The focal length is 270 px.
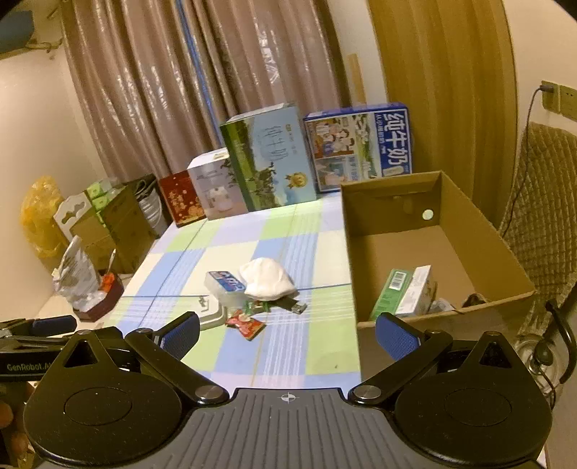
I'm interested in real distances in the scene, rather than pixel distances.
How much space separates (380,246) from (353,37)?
86.0cm

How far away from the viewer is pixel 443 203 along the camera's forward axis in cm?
48.6

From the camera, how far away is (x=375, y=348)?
26.1 centimetres

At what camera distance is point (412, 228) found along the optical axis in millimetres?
540

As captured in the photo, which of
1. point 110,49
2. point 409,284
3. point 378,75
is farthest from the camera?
point 110,49

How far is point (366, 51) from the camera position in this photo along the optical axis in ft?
2.287

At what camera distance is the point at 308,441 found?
4.3 cm

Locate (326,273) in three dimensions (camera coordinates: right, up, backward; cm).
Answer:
(7.2, -4.6, -51.2)

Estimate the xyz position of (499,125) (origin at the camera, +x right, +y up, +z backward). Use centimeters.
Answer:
(72.0, 42.4, -63.6)

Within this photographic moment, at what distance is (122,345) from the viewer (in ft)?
0.240

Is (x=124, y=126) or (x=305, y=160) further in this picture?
(x=124, y=126)

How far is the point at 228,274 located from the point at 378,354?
0.345 meters

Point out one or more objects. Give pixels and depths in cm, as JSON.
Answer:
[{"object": "green packet", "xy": [391, 292], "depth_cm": 35.7}, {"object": "cardboard box", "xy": [480, 231], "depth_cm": 33.4}, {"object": "white packet", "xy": [415, 290], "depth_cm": 34.5}, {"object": "blue label", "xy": [224, 282], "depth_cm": 48.8}, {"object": "blue carton", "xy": [359, 144], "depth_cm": 66.7}]

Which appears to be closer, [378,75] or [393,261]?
[393,261]

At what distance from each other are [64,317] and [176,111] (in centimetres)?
163.8

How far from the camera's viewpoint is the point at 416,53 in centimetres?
55.7

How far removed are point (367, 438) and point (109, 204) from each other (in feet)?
4.908

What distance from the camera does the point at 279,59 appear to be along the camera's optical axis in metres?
1.240
